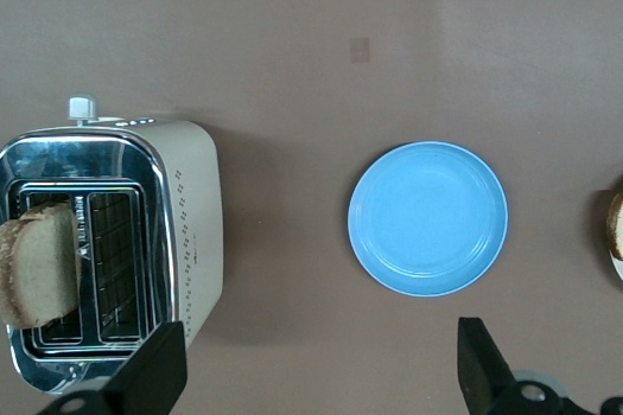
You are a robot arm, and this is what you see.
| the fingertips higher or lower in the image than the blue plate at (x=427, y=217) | lower |
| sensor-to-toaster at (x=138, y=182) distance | 393 millimeters |
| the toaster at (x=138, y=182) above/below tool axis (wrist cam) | 18 millimeters up |
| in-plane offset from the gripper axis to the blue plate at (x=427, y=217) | 103 millimeters right; 55 millimeters down |
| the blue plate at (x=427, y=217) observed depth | 584 millimeters |
